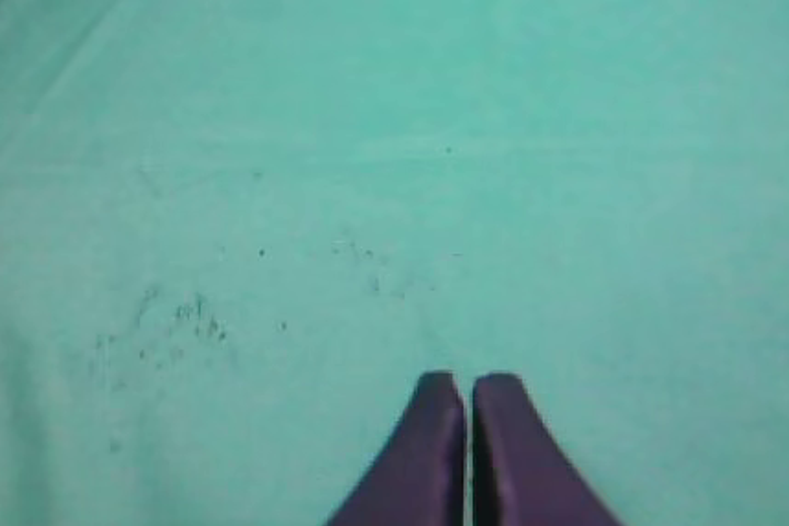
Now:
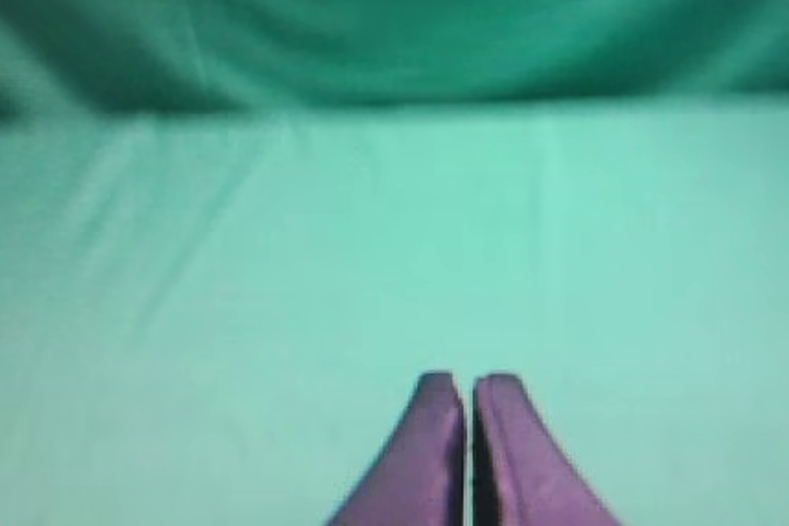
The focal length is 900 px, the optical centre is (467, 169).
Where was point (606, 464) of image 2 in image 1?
[562, 180]
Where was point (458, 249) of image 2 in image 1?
[400, 0]
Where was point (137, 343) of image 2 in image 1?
[38, 104]
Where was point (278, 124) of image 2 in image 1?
out of view
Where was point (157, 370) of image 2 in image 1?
[60, 127]
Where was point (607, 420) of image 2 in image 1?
[565, 141]
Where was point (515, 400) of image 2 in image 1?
on the gripper
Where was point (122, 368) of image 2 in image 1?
[21, 128]
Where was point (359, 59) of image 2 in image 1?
out of view
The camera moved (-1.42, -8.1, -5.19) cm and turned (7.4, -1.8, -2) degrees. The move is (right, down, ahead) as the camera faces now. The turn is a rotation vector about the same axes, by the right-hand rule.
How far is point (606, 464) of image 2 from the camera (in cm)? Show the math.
Same point in image 1: (562, 180)
Lens distortion: small
Corrected for the turn = (562, 180) rotated by (-7.4, 1.8, 2) degrees = (589, 301)
Shift in y = 301 − 464 = -163 px
Pixels from centre = 301 − 169 = 132 px
Depth = (focal length × move down − pixels from centre × move ahead) / shift = (900 × (-8.1) − 132 × (-5.19)) / (-163) = (-7290 − (-685.08)) / (-163) = -6604.92 / (-163) = 40.5 cm
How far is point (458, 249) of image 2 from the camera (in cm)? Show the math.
Same point in image 1: (400, 0)
Lens distortion: small
Corrected for the turn = (400, 0) rotated by (-7.4, 1.8, 2) degrees = (433, 117)
Shift in y = 117 − 249 = -132 px
Pixels from centre = 117 − 169 = -52 px
Depth = (focal length × move down − pixels from centre × move ahead) / shift = (900 × (-8.1) − (-52) × (-5.19)) / (-132) = (-7290 − 269.88) / (-132) = -7559.88 / (-132) = 57.3 cm
